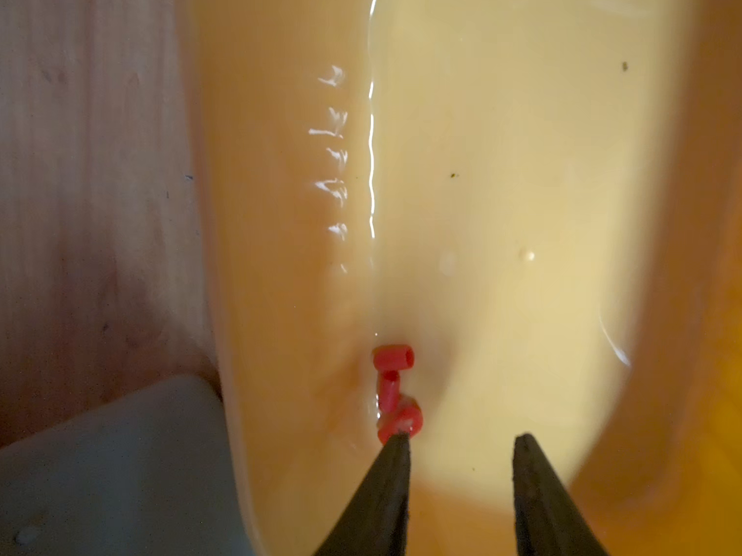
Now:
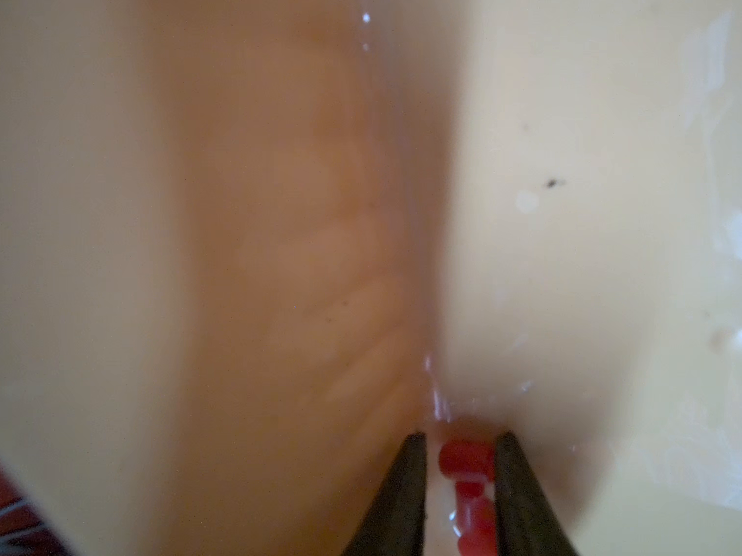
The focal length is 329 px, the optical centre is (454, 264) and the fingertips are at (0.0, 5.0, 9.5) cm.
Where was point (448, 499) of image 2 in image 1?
[375, 386]
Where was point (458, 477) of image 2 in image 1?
[382, 368]
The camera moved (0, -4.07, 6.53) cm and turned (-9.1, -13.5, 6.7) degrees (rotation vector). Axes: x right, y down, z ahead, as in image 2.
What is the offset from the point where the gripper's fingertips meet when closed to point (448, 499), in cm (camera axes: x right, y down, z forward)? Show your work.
Match in image 1: (375, 386)
Lens distortion: small
Corrected for the turn = (375, 386) rotated by (9.1, 13.5, -6.7) degrees = (466, 331)
Shift in y = 331 - 499 = -168 px
Pixels from centre = 331 - 264 = 67 px
Depth = (focal length * move down - pixels from centre * move ahead) / shift = (329 * (-4.07) - 67 * 6.53) / (-168) = (-1339.03 - 437.51) / (-168) = -1776.54 / (-168) = 10.6 cm
Right of the camera ~ -0.2 cm
Down from the camera ~ 7.1 cm
Offset = (right, down, depth) - fingertips = (-0.2, 7.1, 10.6) - (0.0, 5.0, 9.5) = (-0.2, 2.1, 1.1) cm
Between the fingers? no
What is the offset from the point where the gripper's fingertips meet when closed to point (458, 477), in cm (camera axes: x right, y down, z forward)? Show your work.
Match in image 1: (382, 368)
Lens distortion: small
Corrected for the turn = (382, 368) rotated by (9.1, 13.5, -6.7) degrees = (471, 314)
Shift in y = 314 - 477 = -163 px
Pixels from centre = 314 - 264 = 50 px
Depth = (focal length * move down - pixels from centre * move ahead) / shift = (329 * (-4.07) - 50 * 6.53) / (-163) = (-1339.03 - 326.5) / (-163) = -1665.53 / (-163) = 10.2 cm
Right of the camera ~ 0.1 cm
Down from the camera ~ 6.2 cm
Offset = (right, down, depth) - fingertips = (0.1, 6.2, 10.2) - (0.0, 5.0, 9.5) = (0.1, 1.2, 0.7) cm
Between the fingers? maybe
